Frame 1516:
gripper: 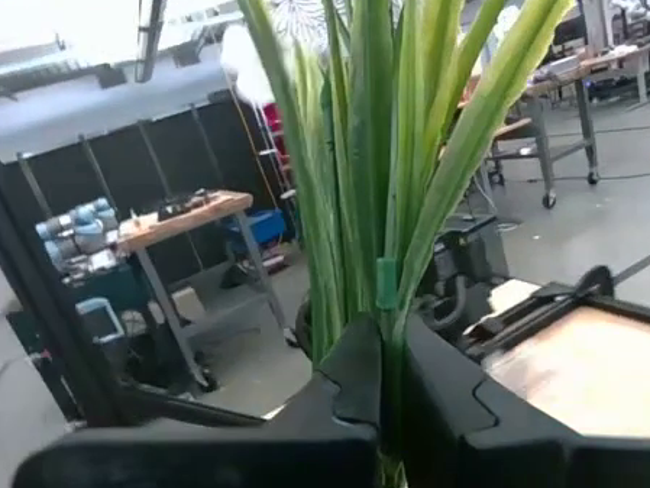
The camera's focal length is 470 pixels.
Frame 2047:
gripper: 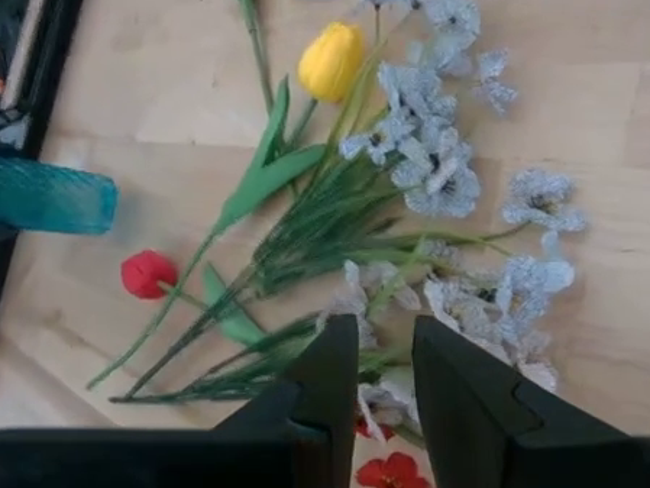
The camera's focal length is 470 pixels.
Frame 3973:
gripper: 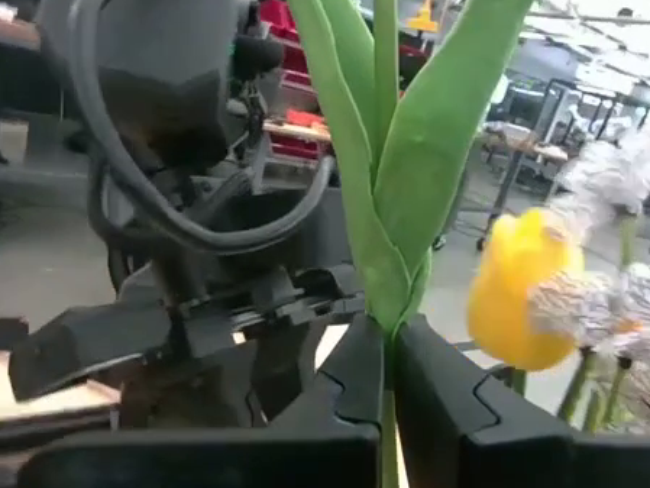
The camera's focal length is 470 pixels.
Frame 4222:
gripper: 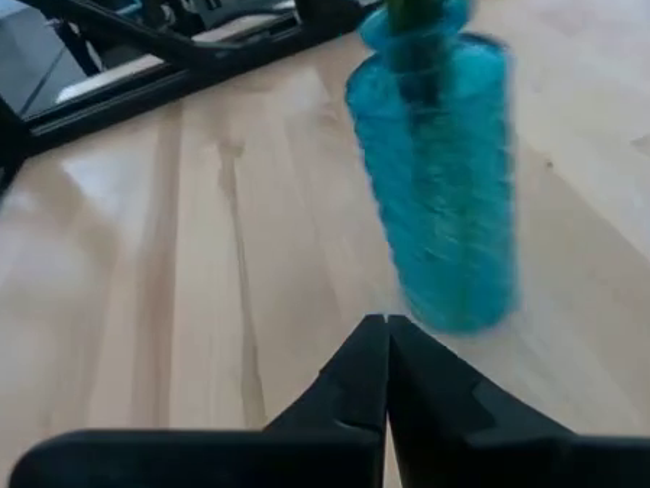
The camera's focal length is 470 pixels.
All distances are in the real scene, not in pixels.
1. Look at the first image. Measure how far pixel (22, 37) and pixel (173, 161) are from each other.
1.48 m.
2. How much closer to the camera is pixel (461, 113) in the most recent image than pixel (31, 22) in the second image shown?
0.48 m.
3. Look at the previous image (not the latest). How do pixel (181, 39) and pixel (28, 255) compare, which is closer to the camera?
Pixel (181, 39).
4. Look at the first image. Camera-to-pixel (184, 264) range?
3.51 m.
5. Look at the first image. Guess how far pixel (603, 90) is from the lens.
5.46 m.
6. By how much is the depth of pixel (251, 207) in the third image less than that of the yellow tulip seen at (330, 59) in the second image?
0.06 m.
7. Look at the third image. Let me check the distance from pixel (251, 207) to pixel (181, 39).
0.07 m.
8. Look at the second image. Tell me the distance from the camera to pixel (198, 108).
0.38 m.
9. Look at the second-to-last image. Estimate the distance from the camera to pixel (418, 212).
0.09 m.
